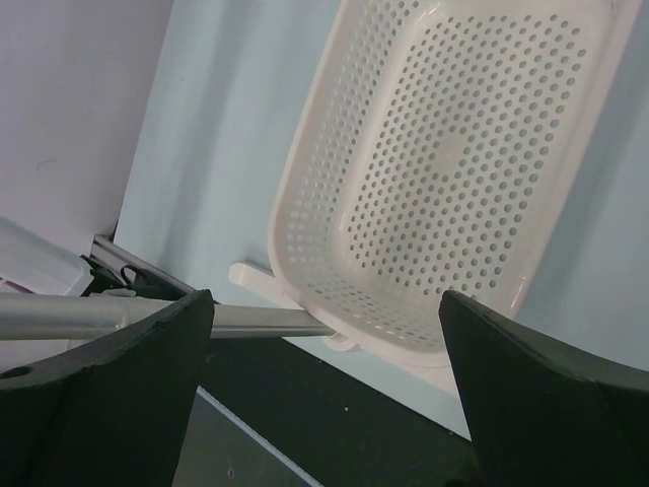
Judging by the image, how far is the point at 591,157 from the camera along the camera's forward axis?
1.022ft

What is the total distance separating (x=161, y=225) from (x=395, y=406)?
0.496 m

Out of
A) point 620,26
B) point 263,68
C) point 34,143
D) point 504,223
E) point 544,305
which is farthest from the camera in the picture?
point 34,143

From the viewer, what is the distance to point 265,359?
500mm

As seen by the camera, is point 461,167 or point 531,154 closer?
point 531,154

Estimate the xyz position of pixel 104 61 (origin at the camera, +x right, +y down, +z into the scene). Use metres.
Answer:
(-0.429, -0.353, 0.751)

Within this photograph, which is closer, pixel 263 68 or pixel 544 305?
pixel 544 305

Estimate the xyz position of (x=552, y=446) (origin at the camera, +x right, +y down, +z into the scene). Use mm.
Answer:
(42, 38, 74)

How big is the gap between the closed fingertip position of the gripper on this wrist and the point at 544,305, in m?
0.249

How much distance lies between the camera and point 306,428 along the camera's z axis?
0.449 meters

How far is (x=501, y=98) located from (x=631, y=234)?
15.6 centimetres

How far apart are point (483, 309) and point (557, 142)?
0.275 meters

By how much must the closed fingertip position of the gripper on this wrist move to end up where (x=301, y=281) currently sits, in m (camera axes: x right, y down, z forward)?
(-0.025, 0.017, 0.232)

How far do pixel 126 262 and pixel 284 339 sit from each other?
41.0cm

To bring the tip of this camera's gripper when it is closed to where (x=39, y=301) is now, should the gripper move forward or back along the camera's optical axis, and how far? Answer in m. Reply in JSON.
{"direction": "forward", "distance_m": 0.040}

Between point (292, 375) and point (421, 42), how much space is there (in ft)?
1.303

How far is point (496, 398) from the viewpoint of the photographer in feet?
0.323

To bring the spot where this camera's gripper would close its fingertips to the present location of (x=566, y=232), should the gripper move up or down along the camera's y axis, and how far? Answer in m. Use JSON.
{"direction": "up", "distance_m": 0.027}

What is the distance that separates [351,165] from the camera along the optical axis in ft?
1.425

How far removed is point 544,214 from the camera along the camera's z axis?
0.825 ft

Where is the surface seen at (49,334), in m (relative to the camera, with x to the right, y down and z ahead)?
(-0.136, 0.043, 0.190)

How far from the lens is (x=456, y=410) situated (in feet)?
1.165

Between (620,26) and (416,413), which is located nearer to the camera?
(620,26)

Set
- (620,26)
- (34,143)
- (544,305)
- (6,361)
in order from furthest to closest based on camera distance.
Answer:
(6,361) > (34,143) > (544,305) > (620,26)

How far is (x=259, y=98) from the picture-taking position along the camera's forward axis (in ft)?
1.840

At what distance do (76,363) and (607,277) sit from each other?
342 millimetres

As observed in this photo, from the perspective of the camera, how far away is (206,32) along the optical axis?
0.662 meters
